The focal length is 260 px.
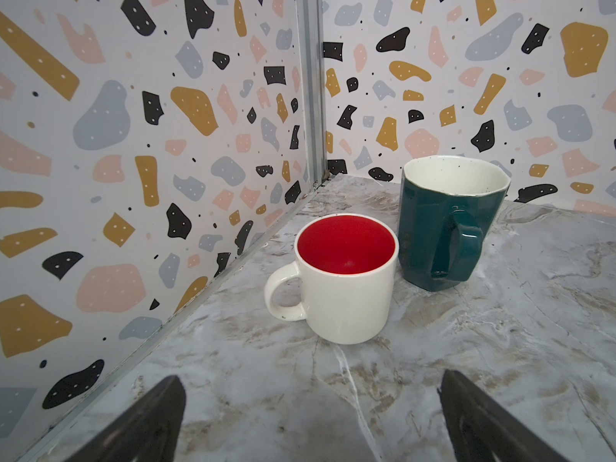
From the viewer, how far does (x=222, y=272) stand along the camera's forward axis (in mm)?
392

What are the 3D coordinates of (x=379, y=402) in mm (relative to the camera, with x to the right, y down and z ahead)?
(53, 119, 186)

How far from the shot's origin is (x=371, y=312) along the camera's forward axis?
7.94 inches

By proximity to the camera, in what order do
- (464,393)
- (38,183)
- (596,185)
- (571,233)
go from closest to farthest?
(464,393), (38,183), (571,233), (596,185)

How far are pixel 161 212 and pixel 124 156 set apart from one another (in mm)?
63

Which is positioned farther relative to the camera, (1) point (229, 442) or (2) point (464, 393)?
(1) point (229, 442)

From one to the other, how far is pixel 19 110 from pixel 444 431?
14.40 inches

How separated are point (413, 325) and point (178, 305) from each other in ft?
0.927

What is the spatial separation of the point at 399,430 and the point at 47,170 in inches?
12.67

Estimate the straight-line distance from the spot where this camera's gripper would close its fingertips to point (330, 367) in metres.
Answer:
0.129

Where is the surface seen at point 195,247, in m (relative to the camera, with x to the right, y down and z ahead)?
(-0.147, 0.021, 0.342)

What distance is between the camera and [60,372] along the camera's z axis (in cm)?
23.6

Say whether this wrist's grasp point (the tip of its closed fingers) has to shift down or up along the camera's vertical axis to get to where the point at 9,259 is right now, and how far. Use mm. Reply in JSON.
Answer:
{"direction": "up", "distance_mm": 34}

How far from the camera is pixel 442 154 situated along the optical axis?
436 mm

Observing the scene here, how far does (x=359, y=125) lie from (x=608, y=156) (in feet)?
1.151

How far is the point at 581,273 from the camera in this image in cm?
26.8

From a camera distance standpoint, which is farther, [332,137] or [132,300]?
[332,137]

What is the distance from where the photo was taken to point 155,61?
26.8 cm

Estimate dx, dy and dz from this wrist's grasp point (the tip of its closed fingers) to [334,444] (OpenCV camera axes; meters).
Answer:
(0.015, 0.080, 0.075)

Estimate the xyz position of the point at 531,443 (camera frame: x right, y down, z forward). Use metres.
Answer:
(0.054, 0.048, 0.059)

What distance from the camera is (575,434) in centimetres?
16.0

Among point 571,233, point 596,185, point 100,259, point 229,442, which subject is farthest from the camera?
point 596,185

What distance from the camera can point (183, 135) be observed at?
305 mm

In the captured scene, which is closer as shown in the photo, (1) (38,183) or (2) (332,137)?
(1) (38,183)

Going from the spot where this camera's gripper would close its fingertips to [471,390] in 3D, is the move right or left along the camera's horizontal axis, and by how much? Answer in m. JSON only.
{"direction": "right", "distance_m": 0.049}

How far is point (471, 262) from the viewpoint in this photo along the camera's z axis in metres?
0.183

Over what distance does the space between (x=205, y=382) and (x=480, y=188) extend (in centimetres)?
28.8
